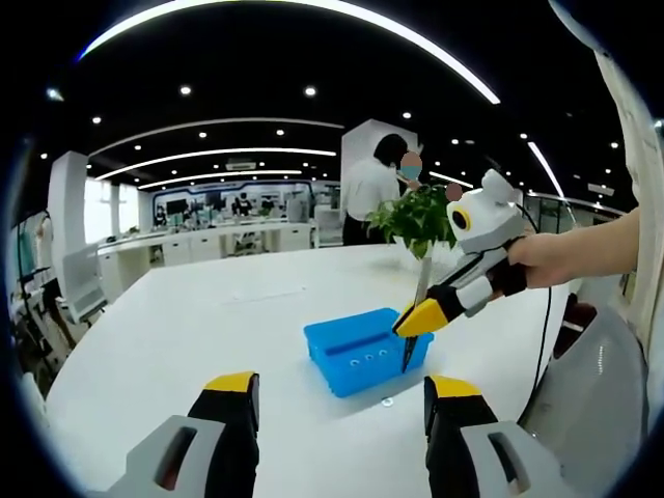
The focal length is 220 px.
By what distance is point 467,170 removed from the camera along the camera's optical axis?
160.89 inches

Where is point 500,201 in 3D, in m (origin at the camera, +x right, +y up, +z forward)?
(0.159, 0.070, 0.173)

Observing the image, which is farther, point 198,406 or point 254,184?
point 254,184

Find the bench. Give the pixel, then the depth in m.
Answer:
(209, 323), 0.409 m

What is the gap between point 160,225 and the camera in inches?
154.80

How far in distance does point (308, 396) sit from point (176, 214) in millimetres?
5784

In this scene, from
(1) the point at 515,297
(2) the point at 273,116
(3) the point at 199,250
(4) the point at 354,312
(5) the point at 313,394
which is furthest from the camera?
(2) the point at 273,116

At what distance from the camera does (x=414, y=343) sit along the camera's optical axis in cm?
20.0

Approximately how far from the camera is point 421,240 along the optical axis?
733 millimetres

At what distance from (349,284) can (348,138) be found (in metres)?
3.77

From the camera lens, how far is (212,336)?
361mm

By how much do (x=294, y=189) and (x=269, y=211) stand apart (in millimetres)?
793

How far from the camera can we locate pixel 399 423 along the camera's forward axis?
205mm

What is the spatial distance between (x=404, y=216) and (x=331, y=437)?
27.61 inches

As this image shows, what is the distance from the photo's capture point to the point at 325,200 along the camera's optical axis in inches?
199.39

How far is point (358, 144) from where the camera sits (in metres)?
3.28

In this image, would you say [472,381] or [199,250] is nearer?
[472,381]

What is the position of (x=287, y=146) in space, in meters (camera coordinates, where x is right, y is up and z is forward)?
(-1.296, 2.874, 4.371)
